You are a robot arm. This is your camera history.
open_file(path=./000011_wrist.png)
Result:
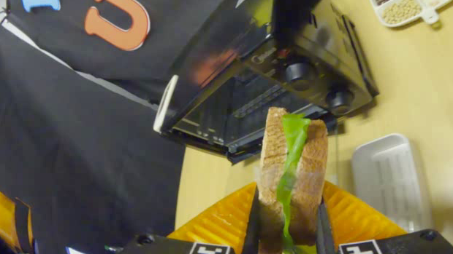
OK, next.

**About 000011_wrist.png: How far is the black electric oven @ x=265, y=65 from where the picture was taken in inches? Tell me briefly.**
Approximately 8.6 inches.

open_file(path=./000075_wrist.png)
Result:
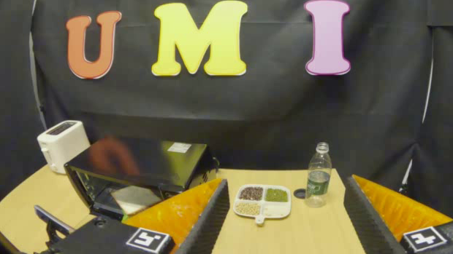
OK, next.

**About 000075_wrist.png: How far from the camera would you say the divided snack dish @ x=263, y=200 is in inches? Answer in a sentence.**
It's 24.1 inches away.

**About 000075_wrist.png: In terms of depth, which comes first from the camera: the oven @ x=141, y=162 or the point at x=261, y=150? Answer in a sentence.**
That's the oven @ x=141, y=162.

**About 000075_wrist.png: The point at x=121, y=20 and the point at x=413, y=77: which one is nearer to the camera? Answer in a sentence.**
The point at x=413, y=77 is closer to the camera.

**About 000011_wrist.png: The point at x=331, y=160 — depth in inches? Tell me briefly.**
Maybe 12.6 inches.

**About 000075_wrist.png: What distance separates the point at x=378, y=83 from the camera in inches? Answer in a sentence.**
It's 26.5 inches away.

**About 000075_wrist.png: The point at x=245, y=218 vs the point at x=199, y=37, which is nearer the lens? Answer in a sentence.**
The point at x=245, y=218 is nearer.

